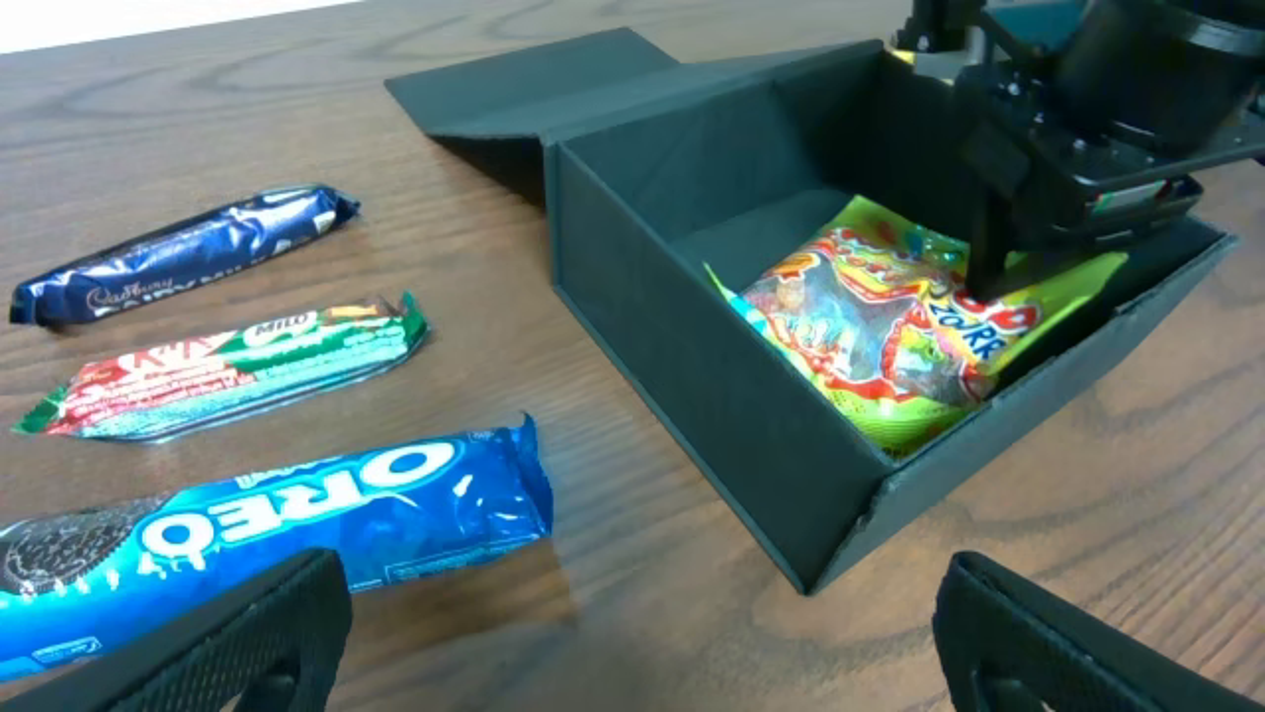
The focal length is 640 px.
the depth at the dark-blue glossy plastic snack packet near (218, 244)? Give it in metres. Somewhere near 0.293 m.
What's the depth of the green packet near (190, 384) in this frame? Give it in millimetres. About 237 mm from the camera.
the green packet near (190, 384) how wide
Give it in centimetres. That'd be about 3.3 cm.
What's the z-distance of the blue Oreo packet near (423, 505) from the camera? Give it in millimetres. Approximately 197 mm.
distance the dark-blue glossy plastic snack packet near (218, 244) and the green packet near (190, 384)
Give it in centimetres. It comes to 8.7 cm.
